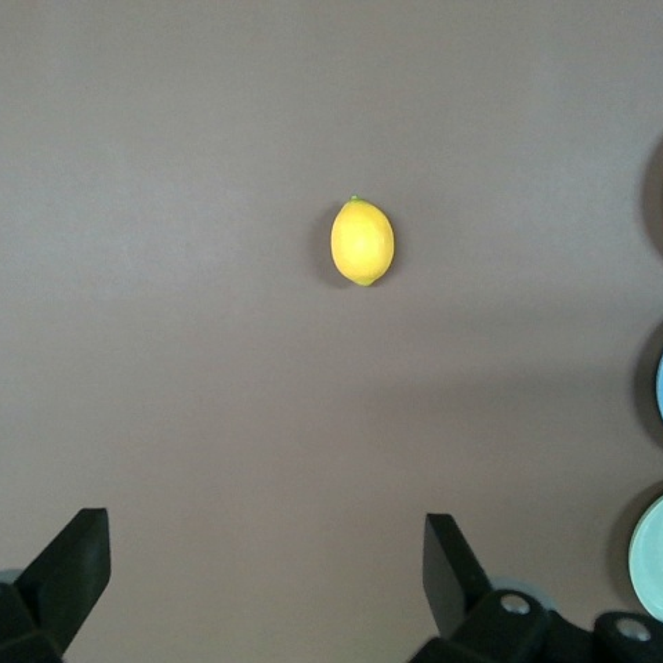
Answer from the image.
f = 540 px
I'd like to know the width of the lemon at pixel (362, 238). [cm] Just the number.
6.8

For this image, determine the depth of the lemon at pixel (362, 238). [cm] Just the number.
54.7

